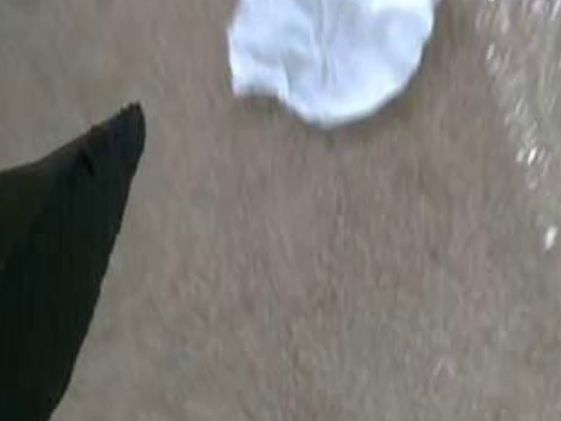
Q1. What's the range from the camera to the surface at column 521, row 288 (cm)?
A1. It's roughly 22.9 cm from the lens.

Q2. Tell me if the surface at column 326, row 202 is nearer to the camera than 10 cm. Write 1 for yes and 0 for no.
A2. 0

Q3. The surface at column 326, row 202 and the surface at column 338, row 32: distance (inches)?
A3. Looks like 2.1 in.

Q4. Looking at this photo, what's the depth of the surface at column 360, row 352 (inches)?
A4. Roughly 9.9 in.

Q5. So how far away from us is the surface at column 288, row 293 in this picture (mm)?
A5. Close to 260 mm.

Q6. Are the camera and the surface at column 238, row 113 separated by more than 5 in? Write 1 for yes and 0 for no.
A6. 1

